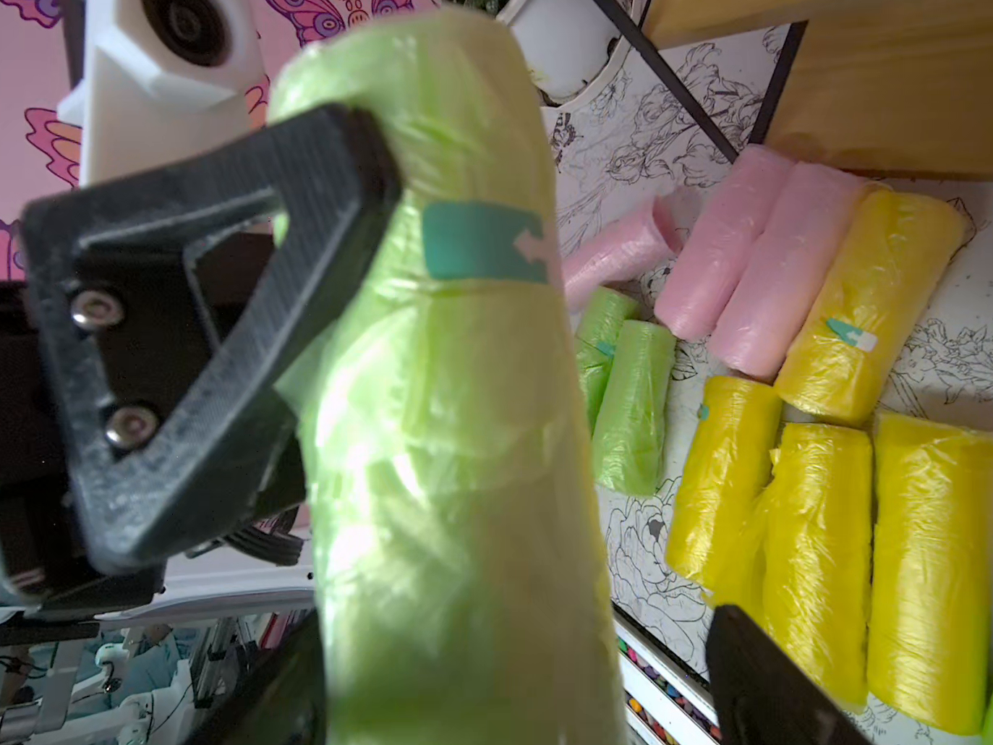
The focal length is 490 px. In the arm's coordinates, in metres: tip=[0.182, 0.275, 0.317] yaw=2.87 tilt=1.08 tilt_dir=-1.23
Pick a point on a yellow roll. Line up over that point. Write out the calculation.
Yellow roll: at (936, 462)
Where the gripper would land: (881, 582)
Offset right in the picture: about 0.037 m
Offset up in the picture: about 0.056 m
Picture right, in the arm's axes = (cos(yaw), sin(yaw)) = (cos(2.87), sin(2.87)) = (-0.963, 0.268)
Picture up, in the arm's axes = (-sin(yaw), cos(yaw)) = (-0.268, -0.963)
Move = offset right * picture right + offset up * picture up = 0.037 * (-0.963, 0.268) + 0.056 * (-0.268, -0.963) = (-0.051, -0.044) m
New position = tip + move = (0.182, 0.275) + (-0.051, -0.044) = (0.131, 0.231) m
Distance to move = sqrt((-0.051)^2 + (-0.044)^2) = 0.067 m
Lined up before the move (within 0.02 m)? 0.067 >= 0.02, so no
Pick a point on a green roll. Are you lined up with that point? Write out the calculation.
Green roll: at (628, 437)
Where the gripper would land: (881, 582)
Offset right in the picture: about -0.151 m
Offset up in the picture: about 0.095 m
Picture right, in the arm's axes = (cos(yaw), sin(yaw)) = (cos(2.87), sin(2.87)) = (-0.963, 0.268)
Picture up, in the arm's axes = (-sin(yaw), cos(yaw)) = (-0.268, -0.963)
Move = offset right * picture right + offset up * picture up = -0.151 * (-0.963, 0.268) + 0.095 * (-0.268, -0.963) = (0.120, -0.132) m
New position = tip + move = (0.182, 0.275) + (0.120, -0.132) = (0.302, 0.143) m
Distance to move = sqrt(0.120^2 + (-0.132)^2) = 0.178 m
Lined up (within 0.02 m)? 0.178 >= 0.02, so no
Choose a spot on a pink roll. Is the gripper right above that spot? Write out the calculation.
Pink roll: at (700, 284)
Where the gripper would land: (881, 582)
Offset right in the picture: about -0.077 m
Offset up in the picture: about 0.199 m
Picture right, in the arm's axes = (cos(yaw), sin(yaw)) = (cos(2.87), sin(2.87)) = (-0.963, 0.268)
Picture up, in the arm's axes = (-sin(yaw), cos(yaw)) = (-0.268, -0.963)
Move = offset right * picture right + offset up * picture up = -0.077 * (-0.963, 0.268) + 0.199 * (-0.268, -0.963) = (0.021, -0.212) m
New position = tip + move = (0.182, 0.275) + (0.021, -0.212) = (0.203, 0.063) m
Distance to move = sqrt(0.021^2 + (-0.212)^2) = 0.213 m
Lined up (within 0.02 m)? 0.213 >= 0.02, so no
